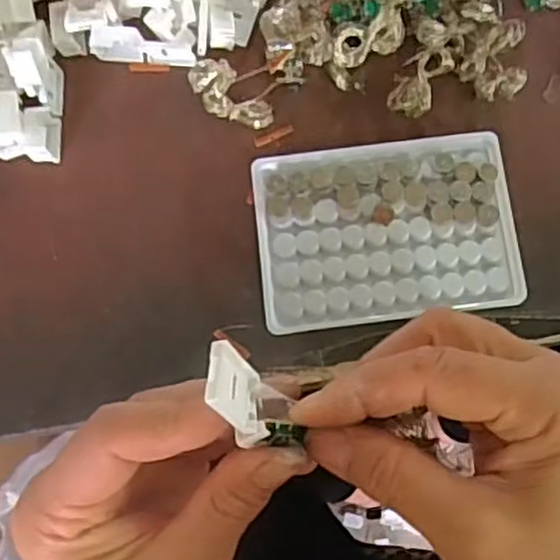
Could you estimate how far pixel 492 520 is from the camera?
205 mm

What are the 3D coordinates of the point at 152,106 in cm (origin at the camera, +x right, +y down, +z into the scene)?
(-6.8, -9.5, 42.2)

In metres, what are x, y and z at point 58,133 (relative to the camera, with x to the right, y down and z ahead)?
(-0.117, -0.078, 0.420)

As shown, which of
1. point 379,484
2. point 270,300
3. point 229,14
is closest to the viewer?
point 379,484

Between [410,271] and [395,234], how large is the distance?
0.021 m

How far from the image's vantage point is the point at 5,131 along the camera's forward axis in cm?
40.6

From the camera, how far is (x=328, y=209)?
38.2cm

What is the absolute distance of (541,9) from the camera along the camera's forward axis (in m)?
0.409

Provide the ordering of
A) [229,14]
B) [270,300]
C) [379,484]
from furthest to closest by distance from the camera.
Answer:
[229,14] → [270,300] → [379,484]

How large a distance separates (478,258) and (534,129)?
0.084 meters

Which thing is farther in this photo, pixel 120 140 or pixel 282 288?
pixel 120 140

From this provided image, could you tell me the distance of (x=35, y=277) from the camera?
397 mm

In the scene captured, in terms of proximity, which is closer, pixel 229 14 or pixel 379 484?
pixel 379 484

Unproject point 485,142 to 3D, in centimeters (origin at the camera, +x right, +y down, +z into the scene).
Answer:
(10.9, -7.3, 38.1)

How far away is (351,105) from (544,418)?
248mm

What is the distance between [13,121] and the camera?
40.9 cm

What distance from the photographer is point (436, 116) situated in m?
0.400

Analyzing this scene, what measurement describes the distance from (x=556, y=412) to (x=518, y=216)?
0.186m

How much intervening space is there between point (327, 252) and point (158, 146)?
0.111m

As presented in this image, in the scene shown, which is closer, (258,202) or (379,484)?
(379,484)

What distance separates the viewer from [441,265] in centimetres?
36.8

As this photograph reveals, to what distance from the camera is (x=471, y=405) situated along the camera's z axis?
21.2 cm

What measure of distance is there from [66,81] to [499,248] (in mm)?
256
